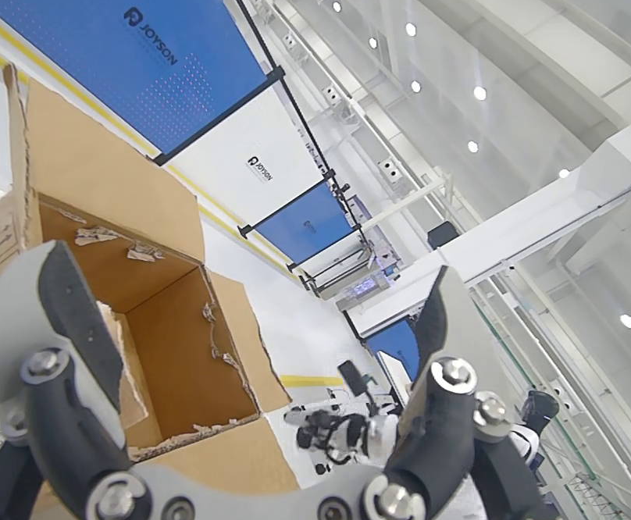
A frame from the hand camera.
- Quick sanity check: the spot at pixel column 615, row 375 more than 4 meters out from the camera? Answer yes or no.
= Yes.
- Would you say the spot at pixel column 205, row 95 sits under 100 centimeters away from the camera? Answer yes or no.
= No.
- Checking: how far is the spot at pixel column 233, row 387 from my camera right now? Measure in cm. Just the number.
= 48.5
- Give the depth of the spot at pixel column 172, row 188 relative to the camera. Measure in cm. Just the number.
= 53.4
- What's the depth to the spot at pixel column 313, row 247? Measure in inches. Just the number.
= 197.4
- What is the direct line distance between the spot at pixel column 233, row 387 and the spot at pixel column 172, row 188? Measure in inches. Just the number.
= 11.8
